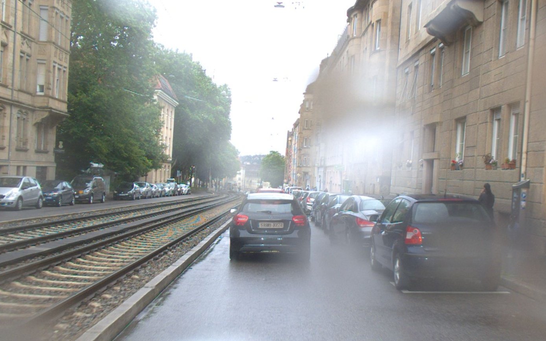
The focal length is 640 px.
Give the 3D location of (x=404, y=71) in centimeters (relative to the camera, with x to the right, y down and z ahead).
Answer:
(696, -496, 3363)

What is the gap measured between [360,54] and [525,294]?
43596mm

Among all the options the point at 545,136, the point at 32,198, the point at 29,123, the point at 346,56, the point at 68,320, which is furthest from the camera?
the point at 346,56

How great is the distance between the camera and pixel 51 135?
4766cm

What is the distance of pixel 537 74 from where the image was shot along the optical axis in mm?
16404

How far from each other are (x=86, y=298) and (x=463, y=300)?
5.20m

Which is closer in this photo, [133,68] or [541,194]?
[541,194]

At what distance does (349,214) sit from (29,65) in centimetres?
3436

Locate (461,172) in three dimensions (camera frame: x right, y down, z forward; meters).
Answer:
(6.72, 0.06, 22.53)

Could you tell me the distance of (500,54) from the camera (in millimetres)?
19863

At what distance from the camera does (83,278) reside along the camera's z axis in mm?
10637

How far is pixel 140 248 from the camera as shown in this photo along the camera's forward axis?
16.0 m

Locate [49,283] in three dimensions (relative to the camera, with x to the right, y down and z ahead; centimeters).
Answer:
(-350, 168, 1002)

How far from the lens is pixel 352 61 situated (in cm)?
5244

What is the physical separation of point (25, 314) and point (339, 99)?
59089 mm

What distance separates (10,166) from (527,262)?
35.0m

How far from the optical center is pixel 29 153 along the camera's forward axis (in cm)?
4339

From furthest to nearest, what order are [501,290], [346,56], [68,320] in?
1. [346,56]
2. [501,290]
3. [68,320]

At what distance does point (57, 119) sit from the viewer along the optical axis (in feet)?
156

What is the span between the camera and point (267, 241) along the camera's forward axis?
42.8 ft

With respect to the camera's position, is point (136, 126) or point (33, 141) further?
point (136, 126)

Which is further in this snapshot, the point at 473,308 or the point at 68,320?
the point at 473,308

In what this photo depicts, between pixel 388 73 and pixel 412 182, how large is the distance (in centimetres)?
1055
